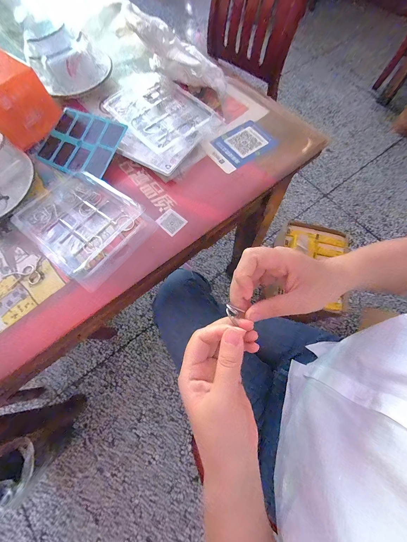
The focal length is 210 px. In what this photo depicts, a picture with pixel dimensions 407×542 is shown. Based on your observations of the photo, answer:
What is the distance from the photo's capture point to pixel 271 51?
2.380ft

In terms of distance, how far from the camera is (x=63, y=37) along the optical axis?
1.294 ft

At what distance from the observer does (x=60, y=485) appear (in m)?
0.789

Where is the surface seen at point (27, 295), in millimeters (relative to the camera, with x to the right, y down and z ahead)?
(-241, 34, 292)

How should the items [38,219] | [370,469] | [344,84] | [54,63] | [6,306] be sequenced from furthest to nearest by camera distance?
[344,84]
[54,63]
[38,219]
[6,306]
[370,469]

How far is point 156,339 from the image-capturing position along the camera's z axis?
97.9 cm

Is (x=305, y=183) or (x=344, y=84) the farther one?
(x=344, y=84)

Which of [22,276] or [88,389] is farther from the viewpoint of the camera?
[88,389]

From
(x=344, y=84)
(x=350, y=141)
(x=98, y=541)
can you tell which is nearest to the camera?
(x=98, y=541)

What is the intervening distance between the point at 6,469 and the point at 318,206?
5.565ft

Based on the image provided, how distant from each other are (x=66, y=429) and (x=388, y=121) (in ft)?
8.466

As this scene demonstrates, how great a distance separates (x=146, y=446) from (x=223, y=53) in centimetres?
159.5

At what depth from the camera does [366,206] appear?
1283mm

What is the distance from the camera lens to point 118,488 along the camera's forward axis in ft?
2.566

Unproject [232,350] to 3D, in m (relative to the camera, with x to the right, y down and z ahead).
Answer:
(0.025, 0.068, 0.183)

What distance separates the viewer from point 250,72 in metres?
0.847

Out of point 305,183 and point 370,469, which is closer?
point 370,469

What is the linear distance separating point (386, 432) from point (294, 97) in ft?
6.427

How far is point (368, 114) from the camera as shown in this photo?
155.3 centimetres

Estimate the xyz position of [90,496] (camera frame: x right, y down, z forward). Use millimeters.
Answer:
(-411, 821, 775)

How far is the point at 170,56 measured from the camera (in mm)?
377

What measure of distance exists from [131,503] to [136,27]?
1297 millimetres

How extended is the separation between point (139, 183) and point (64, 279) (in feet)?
0.625
